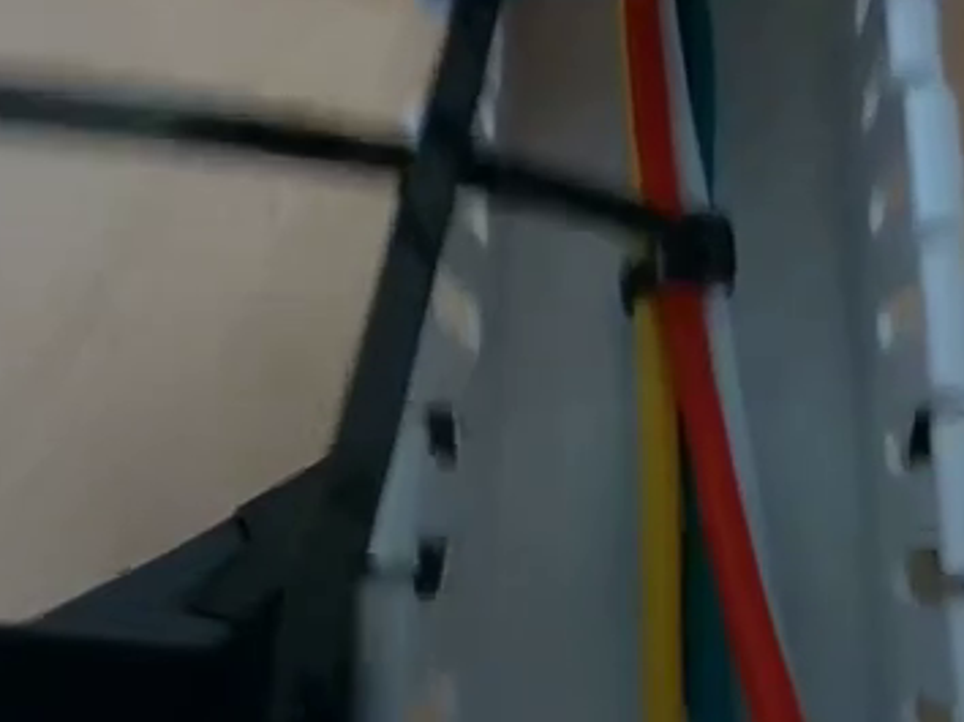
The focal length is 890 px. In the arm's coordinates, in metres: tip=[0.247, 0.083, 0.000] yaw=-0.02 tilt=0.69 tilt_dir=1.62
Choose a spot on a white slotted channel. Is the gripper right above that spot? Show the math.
White slotted channel: pixel (935, 390)
Where the gripper would land: (698, 442)
Gap right in the picture ≈ 0.021 m
Gap up in the picture ≈ 0.000 m
Picture right, in the arm's axes = (cos(yaw), sin(yaw)) = (cos(-0.02), sin(-0.02)) = (1.000, -0.020)
Picture up, in the arm's axes = (-sin(yaw), cos(yaw)) = (0.020, 1.000)
Move = gap right * picture right + gap up * picture up = 0.021 * (1.000, -0.020) + 0.000 * (0.020, 1.000) = (0.021, 0.000) m
New position = tip + move = (0.247, 0.083) + (0.021, 0.000) = (0.268, 0.083) m
Length of the move = sqrt(0.021^2 + 0.000^2) = 0.021 m
Lined up (within 0.02 m)? 0.021 >= 0.02, so no
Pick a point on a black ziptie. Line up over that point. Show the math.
Black ziptie: pixel (676, 257)
Where the gripper would land: (698, 442)
Gap right in the picture ≈ -0.002 m
Gap up in the picture ≈ 0.021 m
Picture right, in the arm's axes = (cos(yaw), sin(yaw)) = (cos(-0.02), sin(-0.02)) = (1.000, -0.020)
Picture up, in the arm's axes = (-sin(yaw), cos(yaw)) = (0.020, 1.000)
Move = gap right * picture right + gap up * picture up = -0.002 * (1.000, -0.020) + 0.021 * (0.020, 1.000) = (-0.002, 0.021) m
New position = tip + move = (0.247, 0.083) + (-0.002, 0.021) = (0.245, 0.104) m
Length of the move = sqrt((-0.002)^2 + 0.021^2) = 0.021 m
Lined up to begin with (within 0.02 m)? 0.021 >= 0.02, so no
